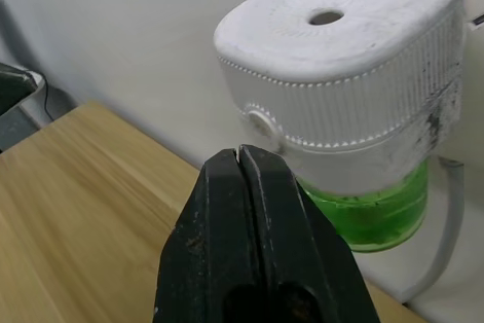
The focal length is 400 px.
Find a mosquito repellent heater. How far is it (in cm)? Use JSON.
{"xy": [340, 58], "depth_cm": 8.8}
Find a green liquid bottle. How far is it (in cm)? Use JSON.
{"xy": [376, 221], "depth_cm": 12.4}
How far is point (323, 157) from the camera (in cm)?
10.2
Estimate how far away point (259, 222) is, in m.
0.07
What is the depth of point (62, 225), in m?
0.44
